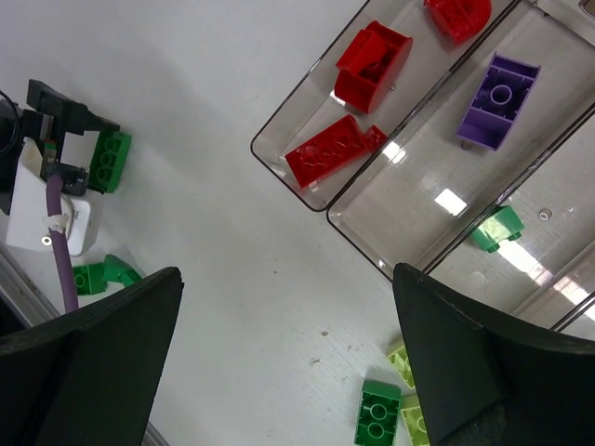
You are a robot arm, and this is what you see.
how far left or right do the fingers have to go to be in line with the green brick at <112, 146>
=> 7.3 inches left, approximately.
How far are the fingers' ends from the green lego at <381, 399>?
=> 8.1 inches, roughly.
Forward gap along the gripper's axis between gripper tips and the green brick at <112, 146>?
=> About 8.8 inches along the axis.
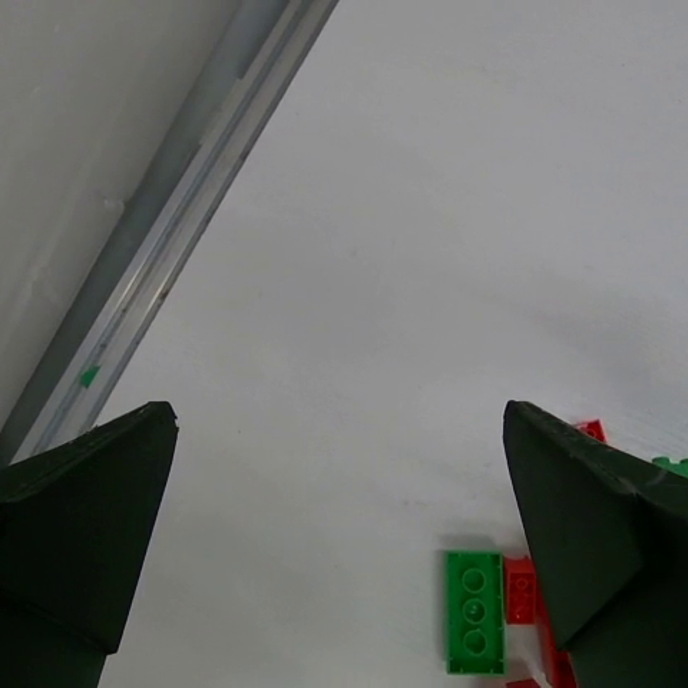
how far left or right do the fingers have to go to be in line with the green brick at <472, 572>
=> 2.8 inches right, approximately.
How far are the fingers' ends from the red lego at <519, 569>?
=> 8.3 inches, roughly.
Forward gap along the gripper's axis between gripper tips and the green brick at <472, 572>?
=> About 0.8 inches along the axis.
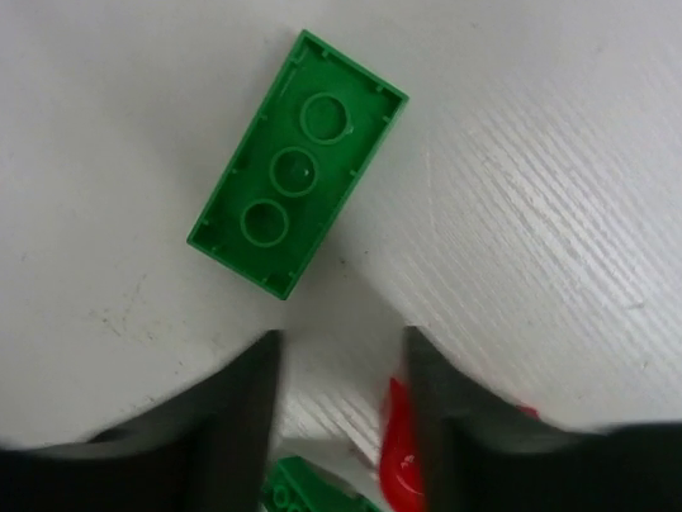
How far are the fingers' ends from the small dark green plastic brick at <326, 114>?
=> 2.5 inches, roughly.
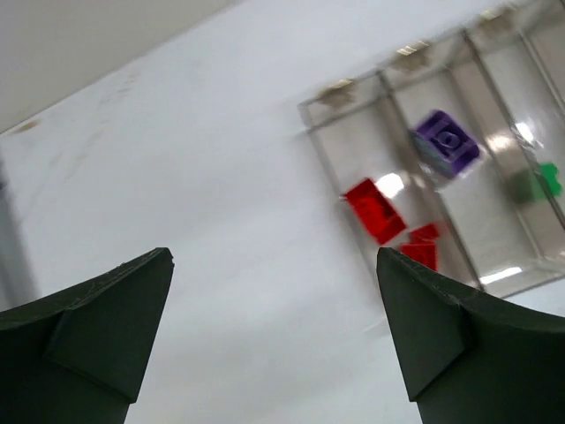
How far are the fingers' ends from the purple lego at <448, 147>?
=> 9.5 inches, roughly.
